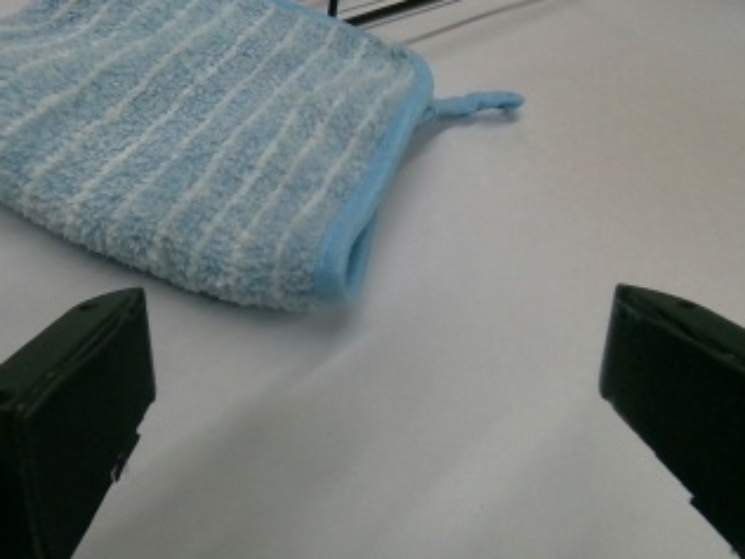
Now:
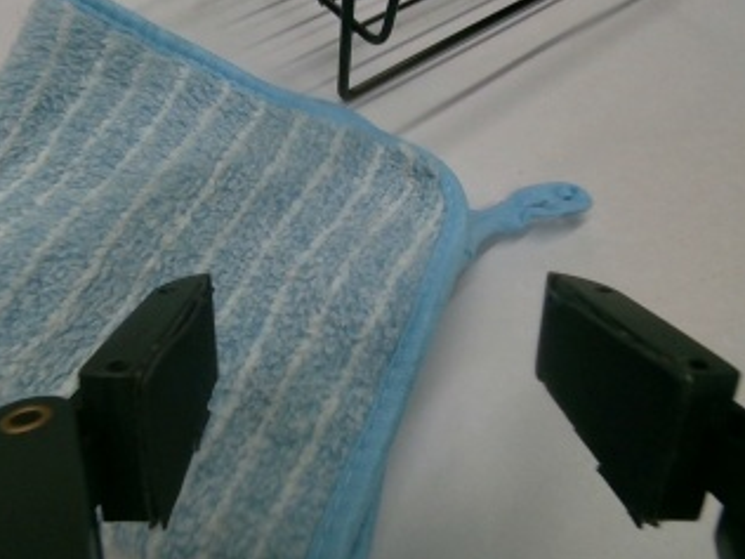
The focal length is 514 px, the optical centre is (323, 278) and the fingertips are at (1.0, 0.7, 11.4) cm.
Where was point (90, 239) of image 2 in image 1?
[140, 66]
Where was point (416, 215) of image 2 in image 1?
[393, 78]
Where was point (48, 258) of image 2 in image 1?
[106, 72]
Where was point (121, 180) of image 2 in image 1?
[162, 36]
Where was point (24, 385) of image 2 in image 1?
[88, 149]
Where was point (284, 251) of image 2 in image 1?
[292, 92]
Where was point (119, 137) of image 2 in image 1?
[158, 13]
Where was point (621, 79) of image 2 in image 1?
[544, 38]
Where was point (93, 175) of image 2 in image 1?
[138, 34]
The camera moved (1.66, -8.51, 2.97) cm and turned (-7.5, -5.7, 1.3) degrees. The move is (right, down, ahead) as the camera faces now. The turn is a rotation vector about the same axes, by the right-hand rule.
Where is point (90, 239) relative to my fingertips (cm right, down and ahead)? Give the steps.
Match in image 1: (140, 66)
Lens distortion: small
Without the rotation = (140, 66) rotated by (7.5, 5.7, -1.3) degrees = (181, -6)
Parallax in y = -6 - 239 = -245 px
Pixels from centre = -6 - 278 = -284 px
Depth = (focal length · move down - pixels from centre · move ahead) / parallax = (514 · (-8.51) - (-284) · 2.97) / (-245) = (-4374.14 - (-843.48)) / (-245) = -3530.66 / (-245) = 14.4 cm
Right of the camera = (x - centre x) · depth / focal length = (90 - 323) · 14.4 / 514 = -6.5 cm
Down from the camera = (y - centre y) · depth / focal length = (239 - 278) · 14.4 / 514 = -1.1 cm
Offset = (right, down, depth) - fingertips = (-6.5, -1.1, 14.4) - (1.0, 0.7, 11.4) = (-7.5, -1.8, 3.0) cm
Between the fingers? no
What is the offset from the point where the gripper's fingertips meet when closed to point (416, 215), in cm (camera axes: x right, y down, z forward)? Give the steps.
Match in image 1: (393, 78)
Lens distortion: small
Without the rotation = (393, 78) rotated by (7.5, 5.7, -1.3) degrees = (447, -11)
Parallax in y = -11 - 215 = -226 px
Pixels from centre = -11 - 278 = -289 px
Depth = (focal length · move down - pixels from centre · move ahead) / parallax = (514 · (-8.51) - (-289) · 2.97) / (-226) = (-4374.14 - (-858.33)) / (-226) = -3515.81 / (-226) = 15.6 cm
Right of the camera = (x - centre x) · depth / focal length = (416 - 323) · 15.6 / 514 = 2.8 cm
Down from the camera = (y - centre y) · depth / focal length = (215 - 278) · 15.6 / 514 = -1.9 cm
Offset = (right, down, depth) - fingertips = (2.8, -1.9, 15.6) - (1.0, 0.7, 11.4) = (1.8, -2.6, 4.2) cm
Between the fingers? no
